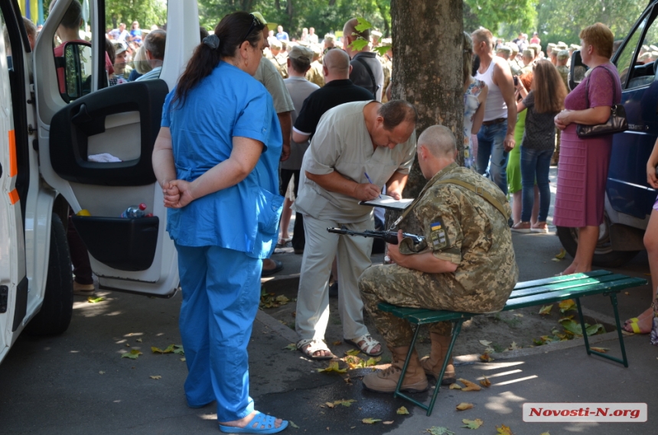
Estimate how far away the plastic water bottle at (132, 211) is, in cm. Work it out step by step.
Opposite edges: (121, 214), (146, 208)
True size ≈ 15.3 cm
Size in pixels = √((146 − 121)² + (214 − 208)²) = 26 px
Focal length ≈ 720 px
Depth = focal length × true size / size in pixels = 720 × 15.3 / 26 = 423.7 cm
